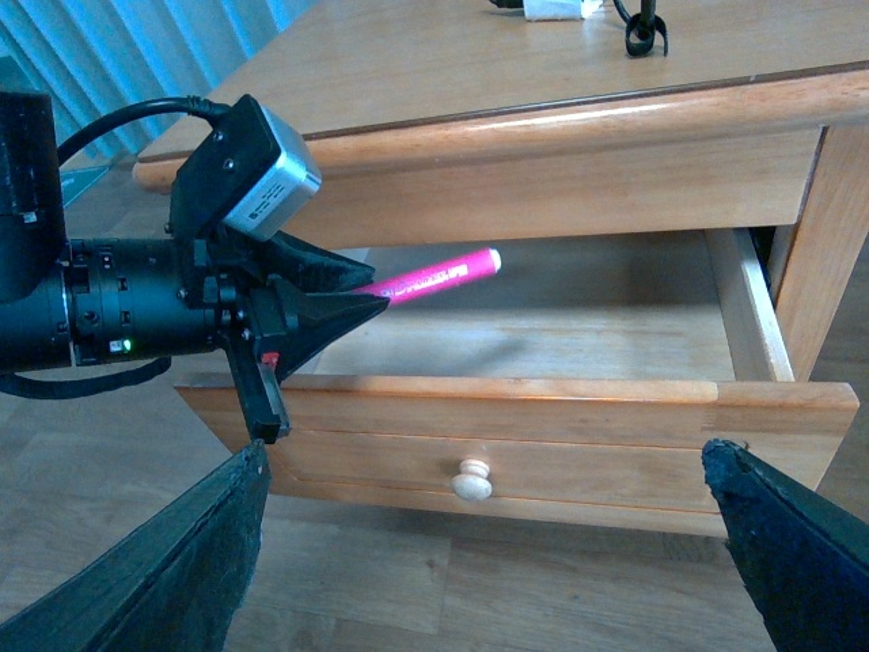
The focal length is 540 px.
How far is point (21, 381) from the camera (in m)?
0.23
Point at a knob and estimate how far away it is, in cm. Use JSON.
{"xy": [471, 480], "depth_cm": 31.4}
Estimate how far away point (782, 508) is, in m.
0.08
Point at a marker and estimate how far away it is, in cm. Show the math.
Position in the image: (435, 275)
Opposite edges: (381, 295), (500, 257)
Apparent size = sqrt((500 - 381)^2 + (295 - 257)^2) = 125 px
Actual size: about 7.5 cm
Distance = focal length * actual size / apparent size = 540 * 7.5 / 125 = 32.4 cm
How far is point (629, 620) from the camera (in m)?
0.55
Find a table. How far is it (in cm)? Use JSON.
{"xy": [477, 80], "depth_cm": 33.1}
